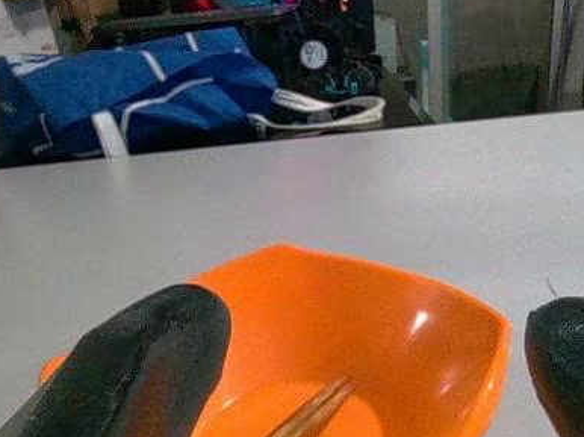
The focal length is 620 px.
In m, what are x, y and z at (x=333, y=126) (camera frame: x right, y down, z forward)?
(0.057, -0.122, 0.830)

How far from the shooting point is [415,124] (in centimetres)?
82.6

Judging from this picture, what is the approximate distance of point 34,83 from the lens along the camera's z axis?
78.4cm

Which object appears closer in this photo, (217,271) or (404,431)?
(404,431)

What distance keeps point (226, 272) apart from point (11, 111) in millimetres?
629

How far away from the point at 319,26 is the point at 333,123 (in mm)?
288

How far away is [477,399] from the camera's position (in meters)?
0.215

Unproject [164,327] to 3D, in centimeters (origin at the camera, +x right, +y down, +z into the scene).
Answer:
(-1.7, 1.5, 8.3)

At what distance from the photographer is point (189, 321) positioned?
0.303 feet

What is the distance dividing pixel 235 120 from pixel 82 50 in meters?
0.483

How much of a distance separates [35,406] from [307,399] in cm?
23.8

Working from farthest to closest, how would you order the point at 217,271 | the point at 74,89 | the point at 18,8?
1. the point at 18,8
2. the point at 74,89
3. the point at 217,271

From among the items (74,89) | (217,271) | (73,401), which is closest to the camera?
(73,401)

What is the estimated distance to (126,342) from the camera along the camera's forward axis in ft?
0.251

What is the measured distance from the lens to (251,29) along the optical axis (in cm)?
107.6

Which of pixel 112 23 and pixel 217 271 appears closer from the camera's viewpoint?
pixel 217 271

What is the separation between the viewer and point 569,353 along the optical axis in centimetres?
8.8

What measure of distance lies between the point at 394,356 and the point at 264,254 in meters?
0.099

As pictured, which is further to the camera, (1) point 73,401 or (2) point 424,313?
(2) point 424,313

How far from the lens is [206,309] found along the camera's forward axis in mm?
99

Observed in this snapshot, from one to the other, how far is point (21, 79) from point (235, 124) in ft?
0.875

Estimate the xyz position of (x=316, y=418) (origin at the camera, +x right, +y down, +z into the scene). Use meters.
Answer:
(0.011, 0.088, 0.265)

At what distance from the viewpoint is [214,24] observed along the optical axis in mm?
1085
